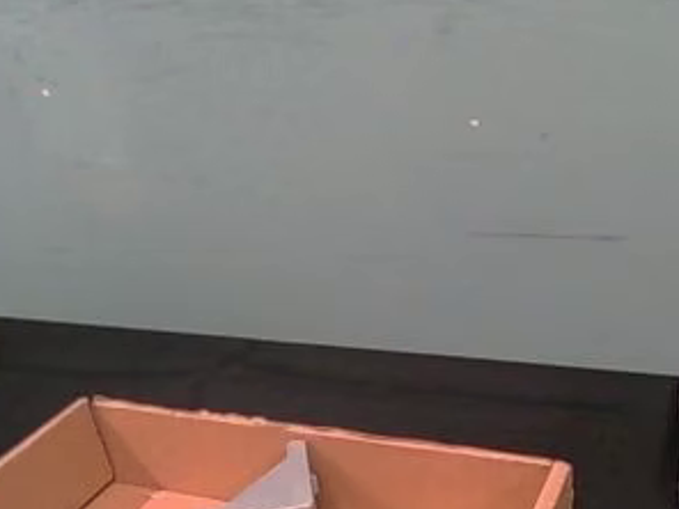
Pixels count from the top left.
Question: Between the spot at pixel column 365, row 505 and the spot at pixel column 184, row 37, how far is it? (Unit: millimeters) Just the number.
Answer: 536

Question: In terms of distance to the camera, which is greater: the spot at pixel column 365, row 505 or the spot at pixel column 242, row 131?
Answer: spot at pixel column 242, row 131

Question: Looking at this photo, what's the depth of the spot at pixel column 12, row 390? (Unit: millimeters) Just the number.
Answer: 484

